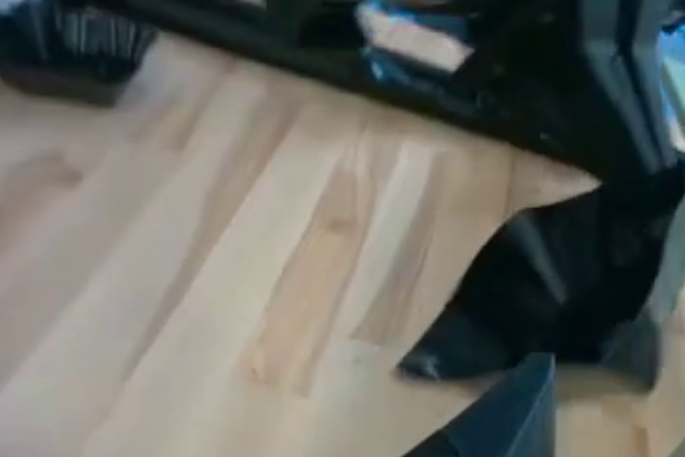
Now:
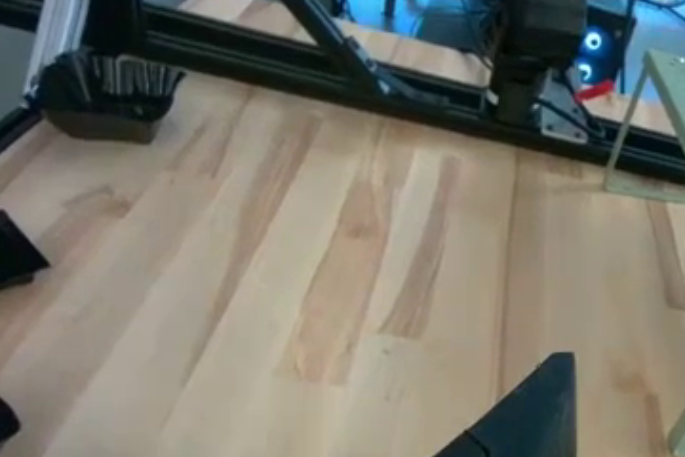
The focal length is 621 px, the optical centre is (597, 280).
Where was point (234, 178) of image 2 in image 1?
[204, 155]
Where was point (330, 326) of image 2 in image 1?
[296, 328]
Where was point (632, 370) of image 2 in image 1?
[622, 397]
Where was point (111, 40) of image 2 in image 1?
out of view
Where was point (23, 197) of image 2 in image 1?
out of view
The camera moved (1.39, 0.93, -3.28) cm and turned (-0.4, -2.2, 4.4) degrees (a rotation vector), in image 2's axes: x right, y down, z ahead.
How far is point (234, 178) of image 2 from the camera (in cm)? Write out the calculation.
In image 1: (204, 155)
Lens distortion: small
Corrected for the turn = (204, 155) rotated by (0.4, 2.2, -4.4) degrees = (228, 182)
Parallax in x = 228 - 234 = -6 px, too small to triangulate
Estimated depth ~ 49.6 cm
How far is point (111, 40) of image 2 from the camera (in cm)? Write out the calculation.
In image 1: out of view, so can't triangulate
Estimated depth ~ 54.3 cm
